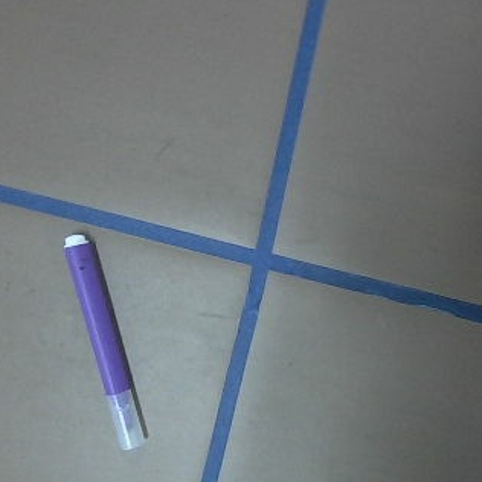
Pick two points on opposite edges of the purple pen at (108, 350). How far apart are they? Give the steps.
Real size ≈ 13.5 cm
Opposite edges: (76, 235), (136, 448)
Size in pixels = √((136 − 76)² + (448 − 235)²) = 221 px
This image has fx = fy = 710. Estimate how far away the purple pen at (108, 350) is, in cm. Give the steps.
Depth = focal length × real size / size in pixels = 710 × 13.5 / 221 = 43.4 cm
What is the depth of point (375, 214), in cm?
42.0
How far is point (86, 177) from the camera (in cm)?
42.5
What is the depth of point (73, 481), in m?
0.452
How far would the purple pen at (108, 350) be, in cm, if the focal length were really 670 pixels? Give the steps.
Depth = focal length × real size / size in pixels = 670 × 13.5 / 221 = 40.9 cm
